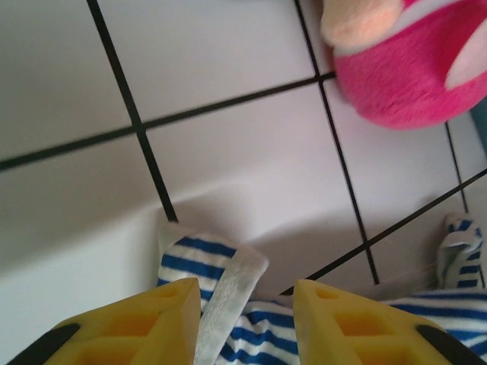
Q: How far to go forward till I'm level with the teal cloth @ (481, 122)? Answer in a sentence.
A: Along the tool axis, the teal cloth @ (481, 122) sits beyond the tool tip by 15.1 centimeters.
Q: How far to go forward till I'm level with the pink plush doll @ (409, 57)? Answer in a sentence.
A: Along the tool axis, the pink plush doll @ (409, 57) sits beyond the tool tip by 5.7 centimeters.
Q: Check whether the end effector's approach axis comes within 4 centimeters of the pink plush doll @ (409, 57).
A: No
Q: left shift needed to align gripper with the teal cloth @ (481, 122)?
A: No
